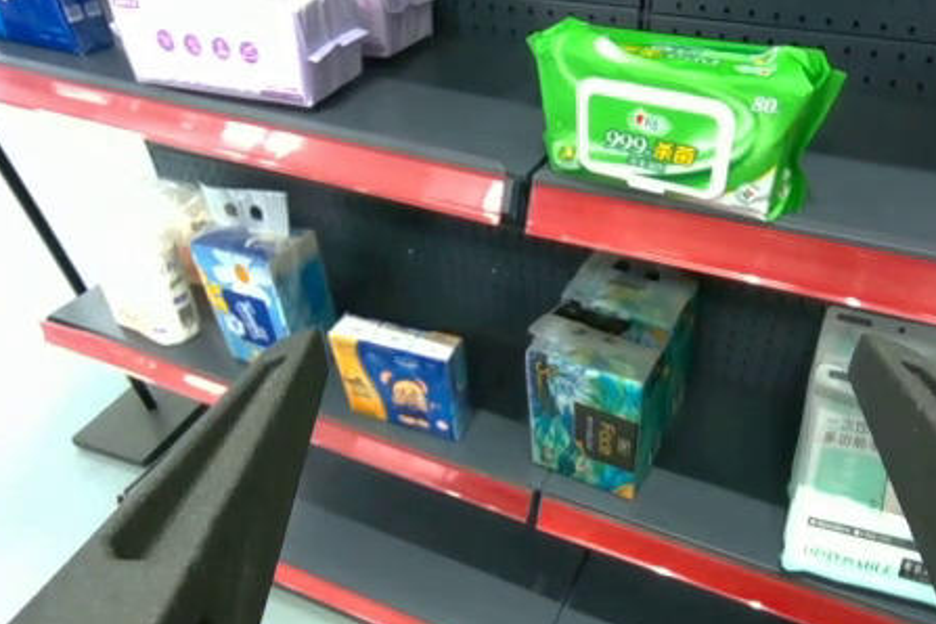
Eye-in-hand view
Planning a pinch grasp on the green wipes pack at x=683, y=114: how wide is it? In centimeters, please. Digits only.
10.6
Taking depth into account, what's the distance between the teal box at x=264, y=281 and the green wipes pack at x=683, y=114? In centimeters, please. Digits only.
54.7
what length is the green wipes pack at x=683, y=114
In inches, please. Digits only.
7.4
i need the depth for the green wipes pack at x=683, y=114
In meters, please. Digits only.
0.455
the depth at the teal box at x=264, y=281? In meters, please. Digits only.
0.804
